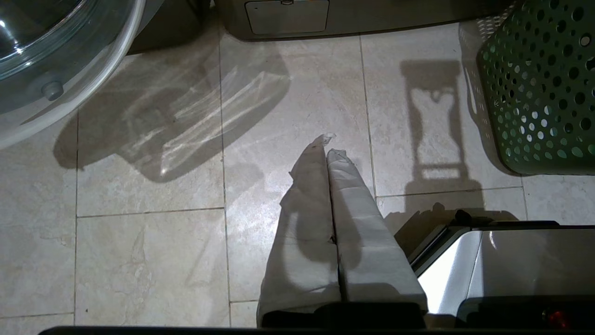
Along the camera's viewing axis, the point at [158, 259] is 66.2 cm out.
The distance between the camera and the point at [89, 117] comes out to 69.7 cm.
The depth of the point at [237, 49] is 71.8 cm.
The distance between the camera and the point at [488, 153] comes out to 68.8 cm.
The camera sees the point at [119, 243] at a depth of 66.6 cm.
